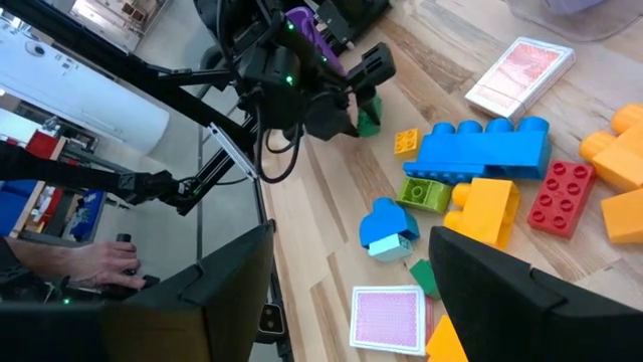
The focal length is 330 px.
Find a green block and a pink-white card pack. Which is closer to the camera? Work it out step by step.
Green block: at (425, 194), depth ~ 38.2 cm
Pink-white card pack: at (389, 323), depth ~ 34.6 cm
Depths: 34.6 < 38.2
Answer: pink-white card pack
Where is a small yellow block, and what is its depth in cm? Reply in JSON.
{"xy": [407, 139], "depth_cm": 43.1}
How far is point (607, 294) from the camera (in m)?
0.255
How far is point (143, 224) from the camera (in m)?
3.534
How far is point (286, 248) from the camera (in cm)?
53.2
